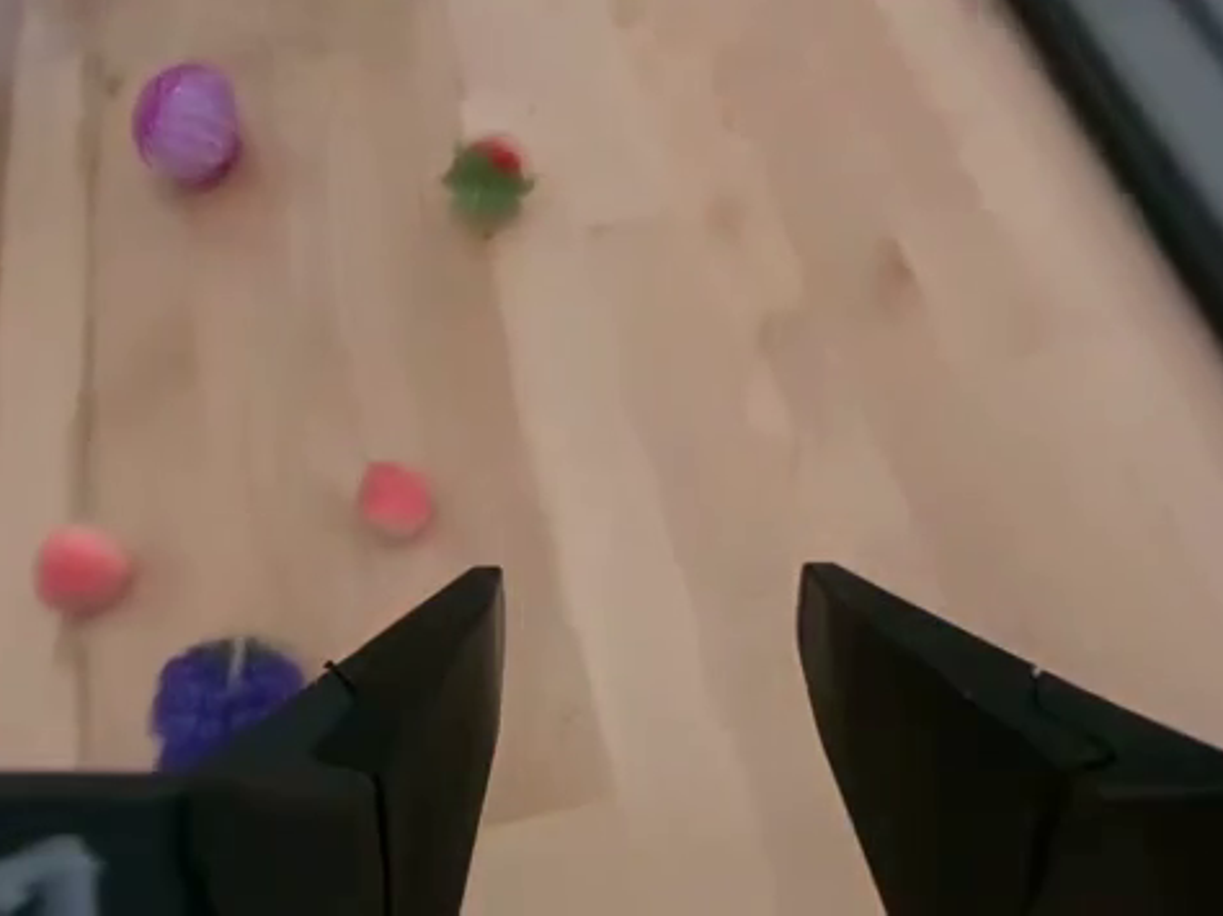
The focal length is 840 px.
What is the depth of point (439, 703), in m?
0.07
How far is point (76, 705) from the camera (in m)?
0.32
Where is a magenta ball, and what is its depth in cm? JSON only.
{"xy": [189, 143], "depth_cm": 39.4}
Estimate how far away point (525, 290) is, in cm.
38.7
